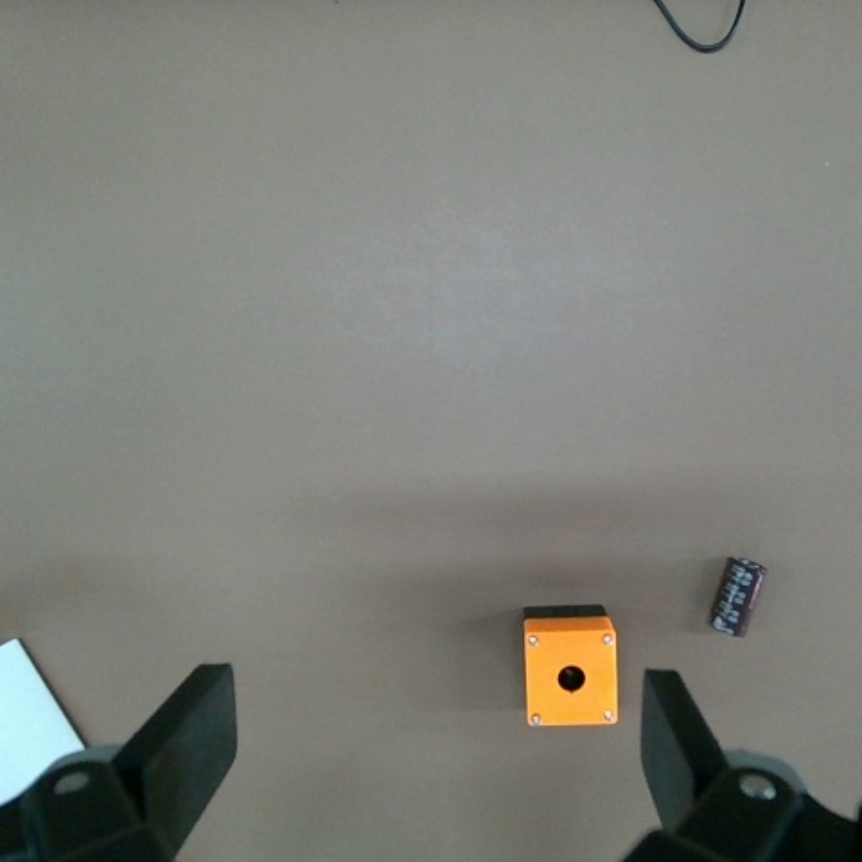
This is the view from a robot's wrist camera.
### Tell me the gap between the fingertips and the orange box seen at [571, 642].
40.9cm

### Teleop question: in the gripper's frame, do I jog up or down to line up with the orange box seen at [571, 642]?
down

